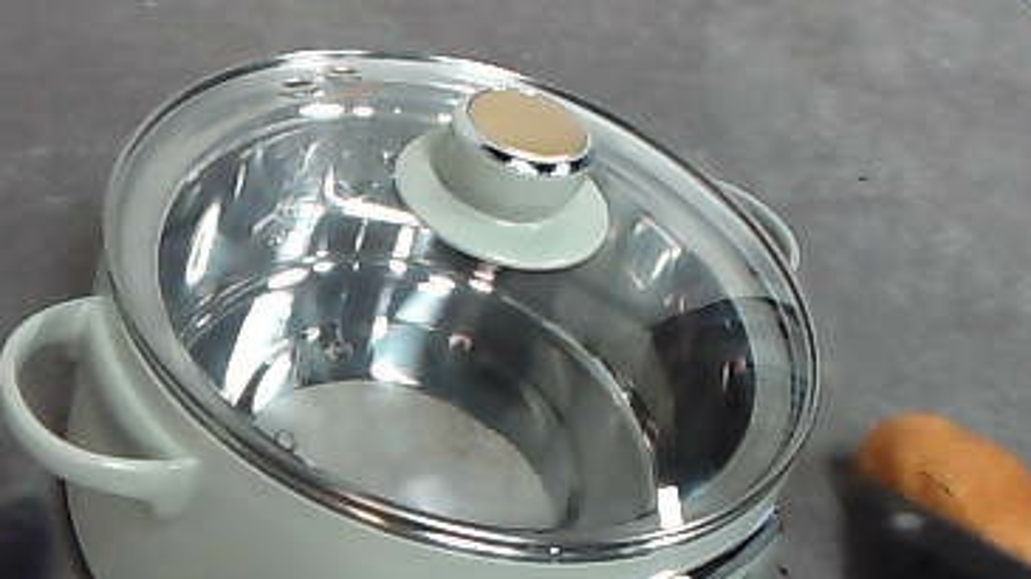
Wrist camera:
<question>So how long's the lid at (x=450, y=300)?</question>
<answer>Probably 232 mm.</answer>
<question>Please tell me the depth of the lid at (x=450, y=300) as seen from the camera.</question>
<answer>It's 528 mm away.</answer>
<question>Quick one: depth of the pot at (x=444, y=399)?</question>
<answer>Roughly 552 mm from the viewpoint.</answer>
